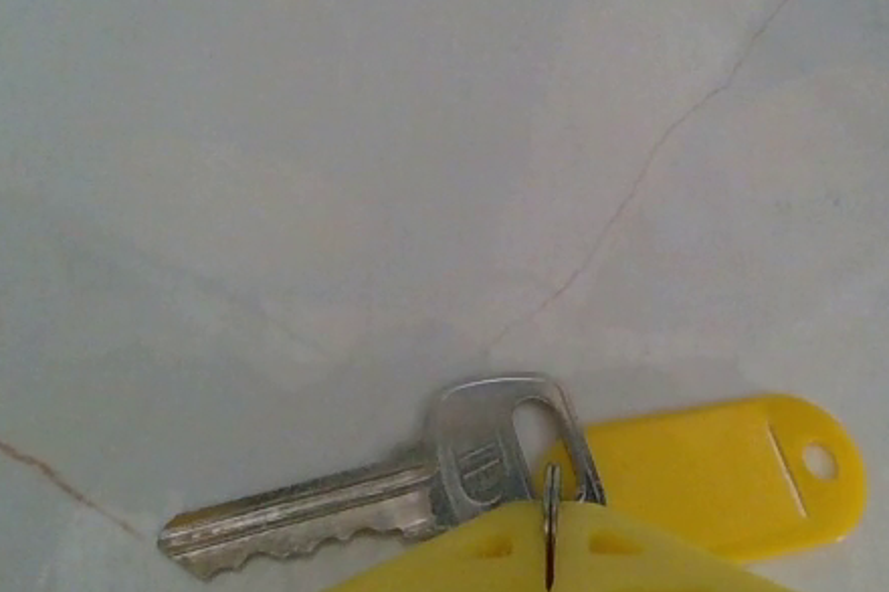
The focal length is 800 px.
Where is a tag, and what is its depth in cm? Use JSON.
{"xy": [732, 471], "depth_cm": 11.1}
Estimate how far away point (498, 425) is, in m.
0.107
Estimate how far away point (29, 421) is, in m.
0.096
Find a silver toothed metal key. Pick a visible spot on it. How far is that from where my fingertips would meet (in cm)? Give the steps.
Where the fingertips would meet: at (553, 547), depth ≈ 9.4 cm
Silver toothed metal key: at (328, 512), depth ≈ 9.7 cm
Ahead = object depth - fingertip depth = 9.7 - 9.4 = 0.3 cm
Right of the fingertips ≈ -2.8 cm
Down from the fingertips ≈ -0.3 cm
Straight-line distance = sqrt(ahead^2 + right^2 + down^2) = sqrt(0.3^2 + (-2.8)^2 + (-0.3)^2) = 2.8 cm
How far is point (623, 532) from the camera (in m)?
0.083
